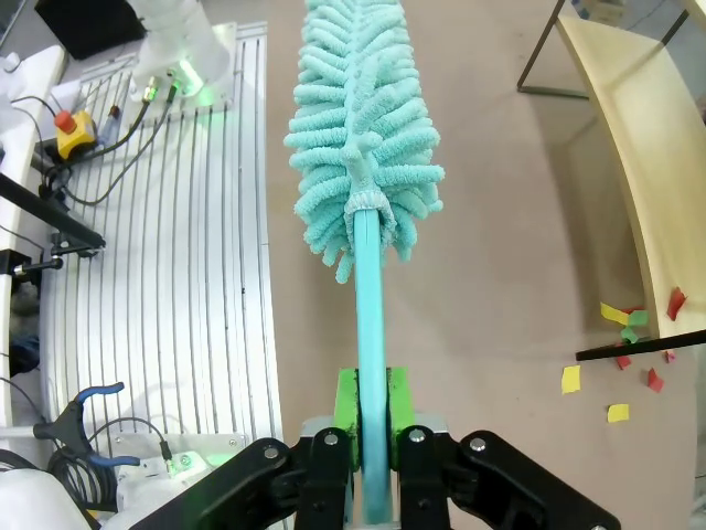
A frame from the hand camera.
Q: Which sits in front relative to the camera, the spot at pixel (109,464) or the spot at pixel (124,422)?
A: The spot at pixel (109,464).
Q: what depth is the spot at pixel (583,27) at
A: 37 cm.
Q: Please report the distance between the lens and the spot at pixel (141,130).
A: 67 cm.
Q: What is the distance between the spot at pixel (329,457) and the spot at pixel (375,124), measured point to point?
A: 12 cm.
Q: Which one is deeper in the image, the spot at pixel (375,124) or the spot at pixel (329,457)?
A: The spot at pixel (375,124).
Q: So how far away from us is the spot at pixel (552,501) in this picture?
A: 8 cm.
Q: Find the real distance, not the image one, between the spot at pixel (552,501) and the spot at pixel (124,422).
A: 67 cm.
